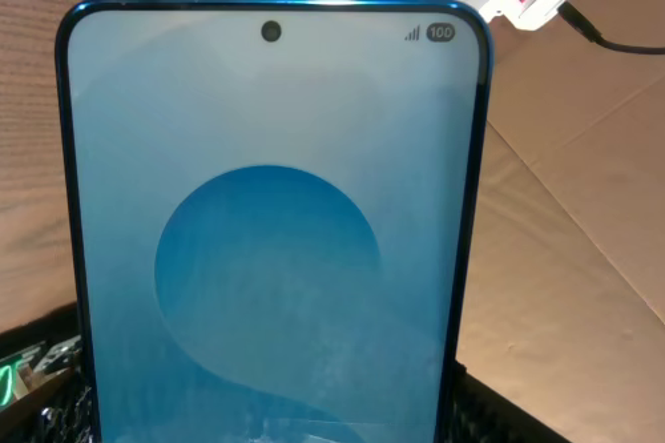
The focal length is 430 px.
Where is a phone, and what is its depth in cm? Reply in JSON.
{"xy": [271, 253], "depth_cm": 7.8}
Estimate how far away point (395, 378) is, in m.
0.082
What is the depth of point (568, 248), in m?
0.694
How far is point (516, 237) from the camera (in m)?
0.732
